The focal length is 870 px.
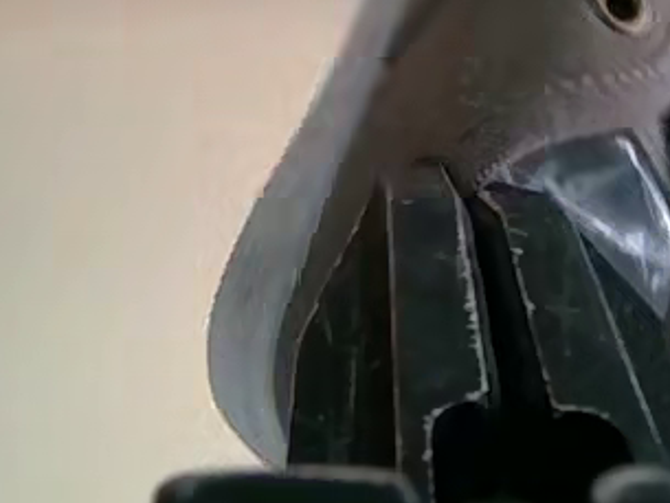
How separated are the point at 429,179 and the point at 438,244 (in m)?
0.015

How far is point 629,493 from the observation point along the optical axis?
60 mm

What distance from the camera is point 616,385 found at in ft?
0.218

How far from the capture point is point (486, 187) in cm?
9.2

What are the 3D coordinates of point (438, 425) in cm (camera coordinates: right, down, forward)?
(0.8, 1.2, 6.4)

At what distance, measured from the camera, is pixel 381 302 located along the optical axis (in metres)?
0.073

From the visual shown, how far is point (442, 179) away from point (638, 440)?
3.6 cm

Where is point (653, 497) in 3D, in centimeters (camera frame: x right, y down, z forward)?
(2.2, 1.7, 6.0)

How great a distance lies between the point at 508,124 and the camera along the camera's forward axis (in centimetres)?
10.5

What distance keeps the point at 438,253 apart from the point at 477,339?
10 millimetres

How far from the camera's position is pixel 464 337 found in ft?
0.224

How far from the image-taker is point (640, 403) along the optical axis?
0.066 meters

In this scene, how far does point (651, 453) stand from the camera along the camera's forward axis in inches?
2.51

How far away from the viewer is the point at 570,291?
0.241 ft

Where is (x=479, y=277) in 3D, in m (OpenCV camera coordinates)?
(0.012, 0.002, 0.074)
